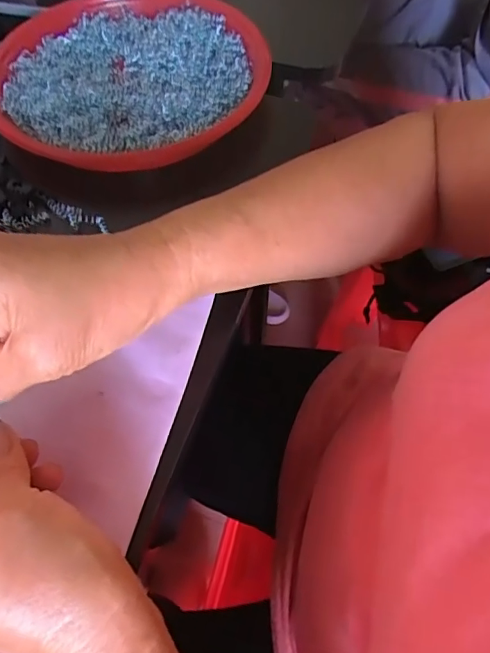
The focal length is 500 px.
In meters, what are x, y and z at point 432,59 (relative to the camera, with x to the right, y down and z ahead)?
(0.289, -0.413, 0.776)

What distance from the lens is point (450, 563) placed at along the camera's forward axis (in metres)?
0.187

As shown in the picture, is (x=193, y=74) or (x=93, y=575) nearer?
(x=93, y=575)

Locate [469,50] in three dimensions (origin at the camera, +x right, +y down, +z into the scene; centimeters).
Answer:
(34.3, -42.3, 77.0)

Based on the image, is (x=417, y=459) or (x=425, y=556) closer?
(x=425, y=556)

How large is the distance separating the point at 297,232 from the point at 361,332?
0.465m

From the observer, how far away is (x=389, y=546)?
0.715 feet

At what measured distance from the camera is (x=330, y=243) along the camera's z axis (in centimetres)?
29.1

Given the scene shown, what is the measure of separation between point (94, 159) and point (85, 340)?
0.705ft

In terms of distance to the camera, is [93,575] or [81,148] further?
[81,148]

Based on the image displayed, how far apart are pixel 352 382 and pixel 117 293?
30.0 cm

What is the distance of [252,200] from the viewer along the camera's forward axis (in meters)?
0.263

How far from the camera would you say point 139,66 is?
433mm

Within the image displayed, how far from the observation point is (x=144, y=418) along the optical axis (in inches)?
11.11

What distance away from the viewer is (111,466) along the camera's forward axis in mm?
268

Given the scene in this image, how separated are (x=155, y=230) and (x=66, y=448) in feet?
0.440

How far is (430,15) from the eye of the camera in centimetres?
75.2

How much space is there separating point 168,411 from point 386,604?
0.470 feet

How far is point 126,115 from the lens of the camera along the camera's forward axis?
0.404 metres

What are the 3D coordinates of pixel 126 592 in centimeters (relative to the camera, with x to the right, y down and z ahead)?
(-4.6, 10.4, 19.3)

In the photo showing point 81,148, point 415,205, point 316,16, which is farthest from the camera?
point 316,16

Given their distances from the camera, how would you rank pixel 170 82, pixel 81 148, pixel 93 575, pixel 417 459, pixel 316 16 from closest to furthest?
pixel 93 575, pixel 417 459, pixel 81 148, pixel 170 82, pixel 316 16

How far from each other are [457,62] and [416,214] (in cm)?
58.6
